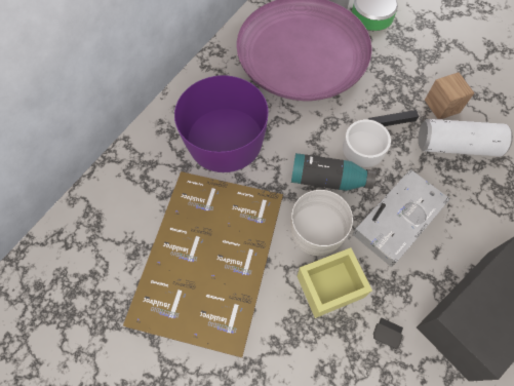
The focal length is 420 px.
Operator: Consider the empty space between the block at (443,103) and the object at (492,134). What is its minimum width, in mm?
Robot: around 24 millimetres
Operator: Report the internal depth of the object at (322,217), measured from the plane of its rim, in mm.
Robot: around 50 millimetres
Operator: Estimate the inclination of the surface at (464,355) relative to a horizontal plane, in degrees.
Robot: around 90°
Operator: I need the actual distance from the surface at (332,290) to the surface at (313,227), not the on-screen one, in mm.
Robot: around 99 millimetres
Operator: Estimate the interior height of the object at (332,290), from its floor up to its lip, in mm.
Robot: around 40 millimetres
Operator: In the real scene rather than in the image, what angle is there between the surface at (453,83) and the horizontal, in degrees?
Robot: around 0°
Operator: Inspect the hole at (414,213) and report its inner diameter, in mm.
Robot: around 37 millimetres
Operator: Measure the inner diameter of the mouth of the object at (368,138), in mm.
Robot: around 65 millimetres
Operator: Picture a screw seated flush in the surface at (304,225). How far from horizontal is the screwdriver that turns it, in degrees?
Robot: around 90°
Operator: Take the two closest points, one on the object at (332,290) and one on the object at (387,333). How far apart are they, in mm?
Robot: around 34 millimetres
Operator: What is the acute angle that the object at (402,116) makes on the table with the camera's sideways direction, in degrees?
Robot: around 11°
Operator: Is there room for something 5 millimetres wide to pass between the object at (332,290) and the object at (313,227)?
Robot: yes
